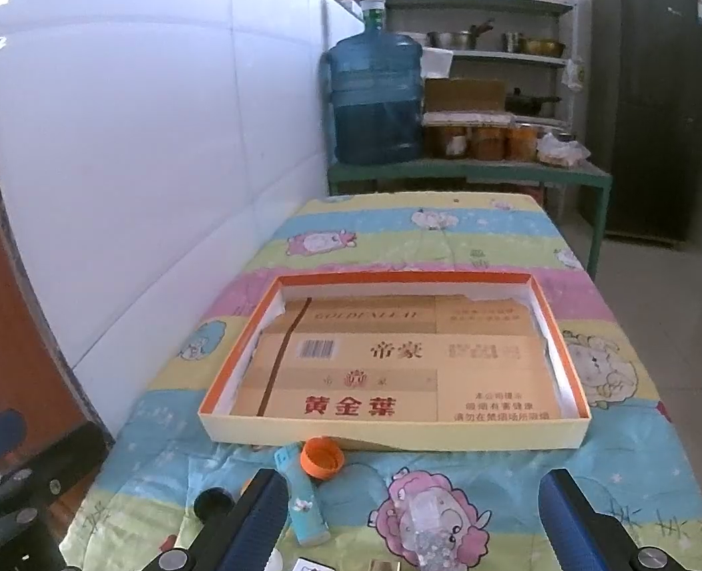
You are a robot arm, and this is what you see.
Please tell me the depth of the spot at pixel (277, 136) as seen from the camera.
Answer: Approx. 79.2 cm.
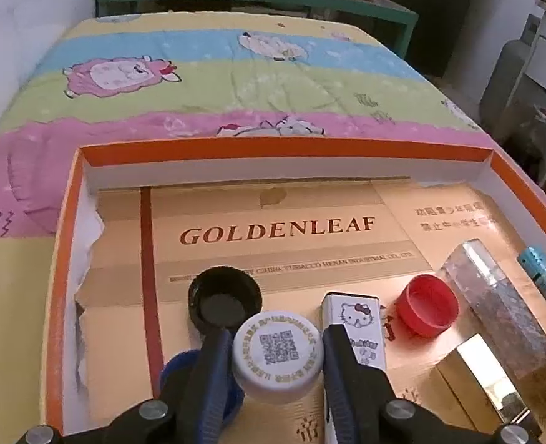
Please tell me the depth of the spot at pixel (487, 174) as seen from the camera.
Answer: Approx. 27.5 cm.
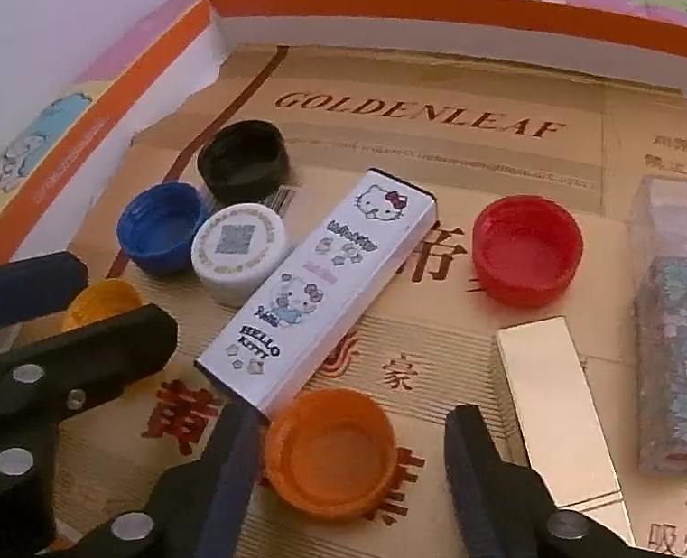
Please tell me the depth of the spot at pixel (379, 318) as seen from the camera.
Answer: Approx. 15.1 cm.
